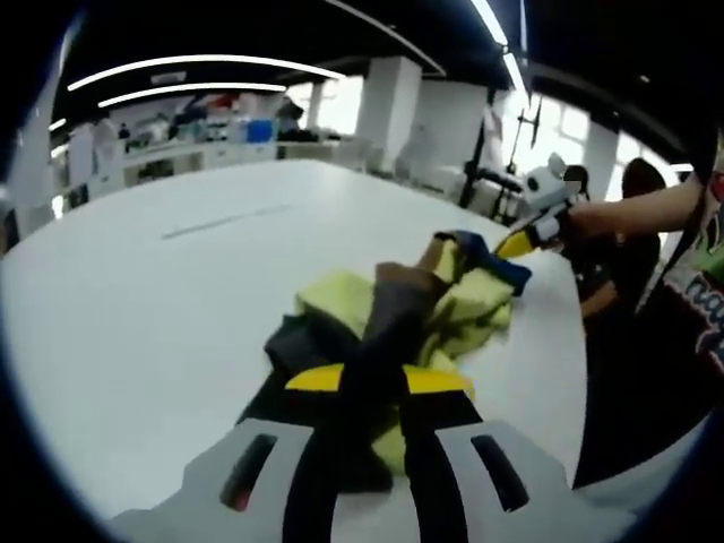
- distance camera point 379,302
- about 5.6 inches
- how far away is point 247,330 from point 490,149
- about 38.2 inches
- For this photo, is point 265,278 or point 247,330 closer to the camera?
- point 247,330
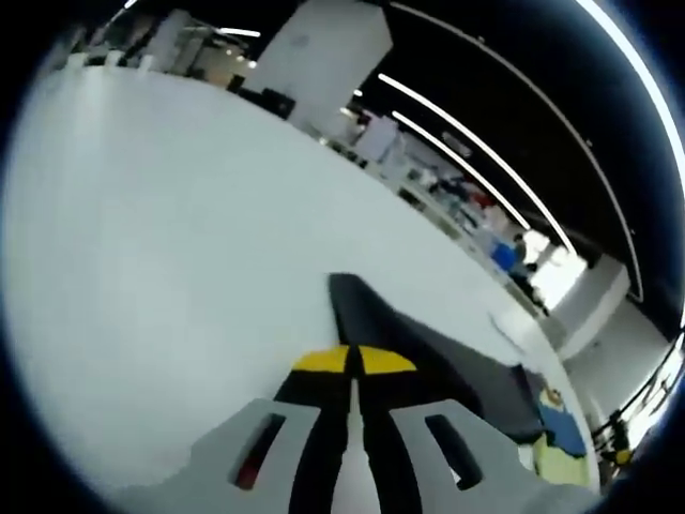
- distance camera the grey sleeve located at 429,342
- about 7.0 inches
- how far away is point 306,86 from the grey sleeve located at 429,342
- about 100.1 inches
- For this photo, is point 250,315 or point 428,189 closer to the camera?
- point 250,315
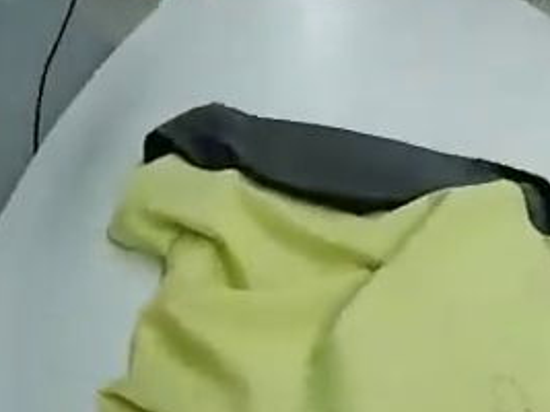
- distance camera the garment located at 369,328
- about 8.4 inches
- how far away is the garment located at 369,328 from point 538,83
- about 23.9 inches
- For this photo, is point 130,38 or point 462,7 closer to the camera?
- point 130,38
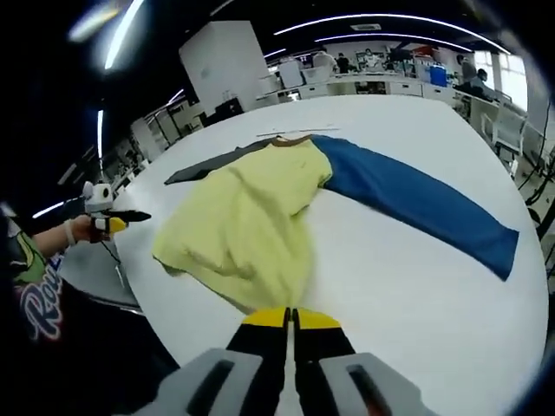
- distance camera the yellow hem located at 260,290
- about 6.8 inches
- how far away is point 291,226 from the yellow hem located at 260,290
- about 3.3 inches
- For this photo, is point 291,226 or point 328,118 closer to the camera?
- point 291,226
